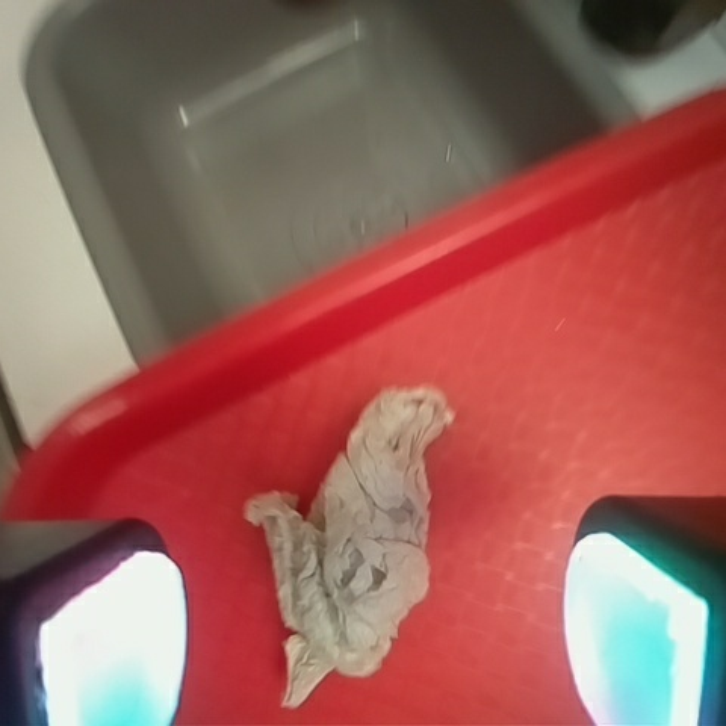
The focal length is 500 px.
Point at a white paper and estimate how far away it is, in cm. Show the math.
Position in the image: (356, 548)
Endpoints: (264, 532), (427, 556)
Size in pixels = √((427 - 264)² + (556 - 532)²) = 165 px
True size ≈ 3.7 cm
Depth = focal length · true size / size in pixels = 500 · 3.7 / 165 = 11.2 cm
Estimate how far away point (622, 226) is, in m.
0.147
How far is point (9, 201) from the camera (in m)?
0.165
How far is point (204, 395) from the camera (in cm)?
14.1
